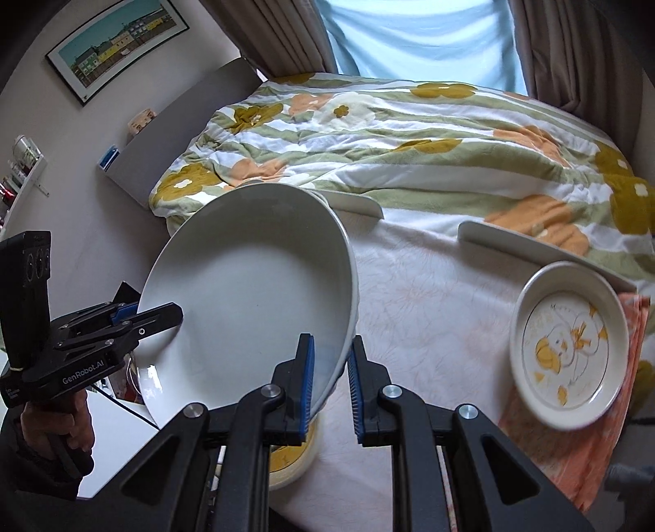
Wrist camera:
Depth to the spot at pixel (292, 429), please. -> 6.3 cm
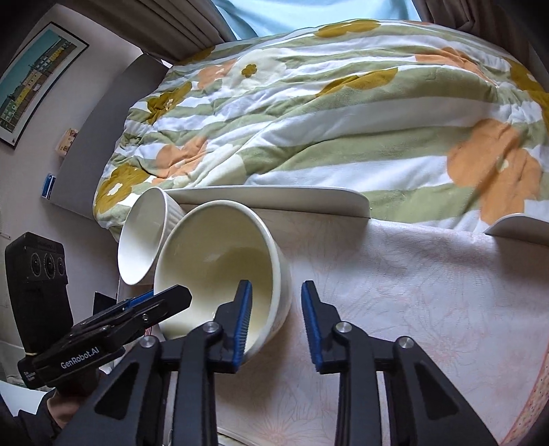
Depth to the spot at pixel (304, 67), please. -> 48.3 cm
